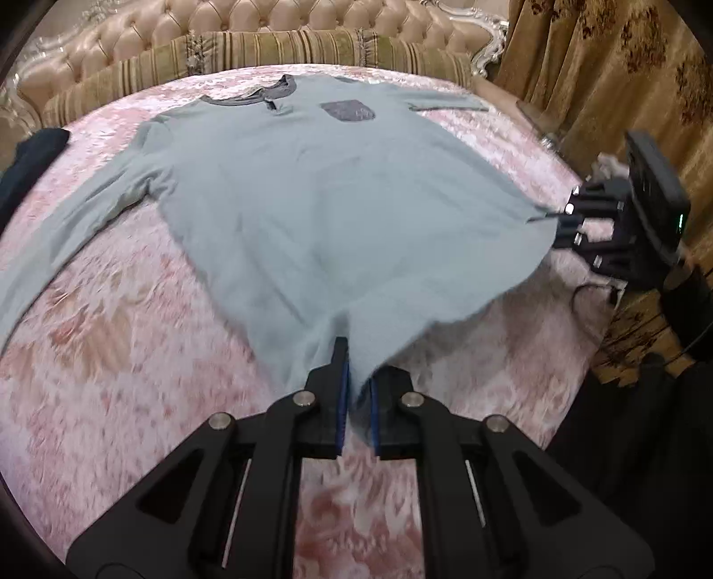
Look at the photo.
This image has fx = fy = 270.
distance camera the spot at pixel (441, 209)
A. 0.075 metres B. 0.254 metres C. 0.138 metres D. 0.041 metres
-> B. 0.254 metres
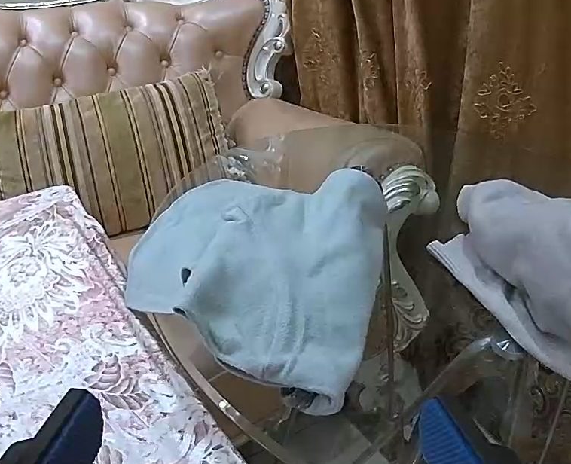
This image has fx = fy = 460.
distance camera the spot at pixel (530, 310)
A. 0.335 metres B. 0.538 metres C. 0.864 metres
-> A. 0.335 metres
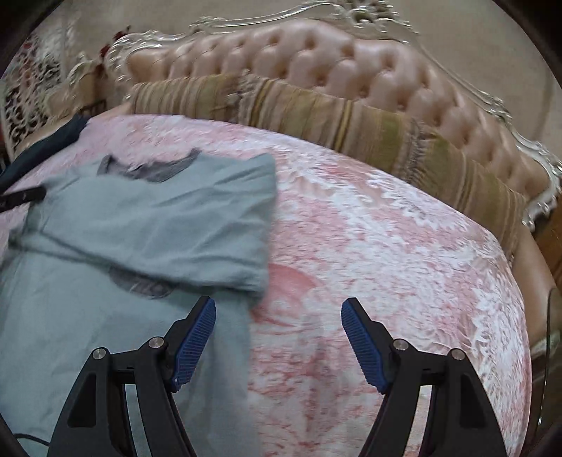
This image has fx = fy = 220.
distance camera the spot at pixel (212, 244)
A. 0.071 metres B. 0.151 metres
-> B. 0.151 metres
